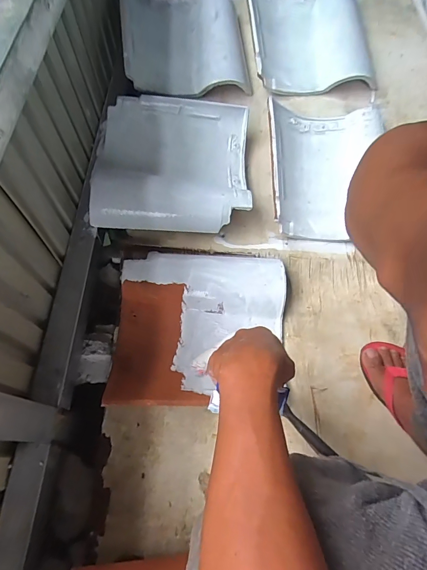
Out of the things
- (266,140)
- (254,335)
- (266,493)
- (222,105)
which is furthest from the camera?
(266,140)

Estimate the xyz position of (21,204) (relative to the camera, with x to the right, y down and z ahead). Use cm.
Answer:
(-28.5, -11.9, 50.4)

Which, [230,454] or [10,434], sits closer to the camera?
[230,454]

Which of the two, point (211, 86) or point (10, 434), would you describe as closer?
point (10, 434)

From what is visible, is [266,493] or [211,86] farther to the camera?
[211,86]

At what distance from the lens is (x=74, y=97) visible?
67.4cm

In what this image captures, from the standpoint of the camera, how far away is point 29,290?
538 millimetres

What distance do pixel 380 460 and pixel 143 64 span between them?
3.337 feet

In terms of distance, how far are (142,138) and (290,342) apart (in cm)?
54.7

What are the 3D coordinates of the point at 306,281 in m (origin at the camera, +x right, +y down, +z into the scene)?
(0.204, -0.007, 0.750)

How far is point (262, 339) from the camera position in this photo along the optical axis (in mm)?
374

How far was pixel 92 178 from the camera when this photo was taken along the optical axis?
0.720 metres

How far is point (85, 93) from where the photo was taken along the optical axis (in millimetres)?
723

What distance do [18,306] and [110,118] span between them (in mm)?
486

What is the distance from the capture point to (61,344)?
60.2 cm

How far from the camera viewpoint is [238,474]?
9.98 inches

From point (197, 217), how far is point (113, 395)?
36.5 centimetres

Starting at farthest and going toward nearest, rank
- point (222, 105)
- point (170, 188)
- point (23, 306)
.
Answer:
point (222, 105) → point (170, 188) → point (23, 306)

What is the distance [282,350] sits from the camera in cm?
36.5

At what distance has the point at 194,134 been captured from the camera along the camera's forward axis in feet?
2.544

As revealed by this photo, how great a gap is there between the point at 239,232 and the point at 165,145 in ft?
0.833

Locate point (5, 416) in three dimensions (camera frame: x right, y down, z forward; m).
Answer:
(-0.242, 0.153, 0.397)

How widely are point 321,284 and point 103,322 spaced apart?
0.478 metres
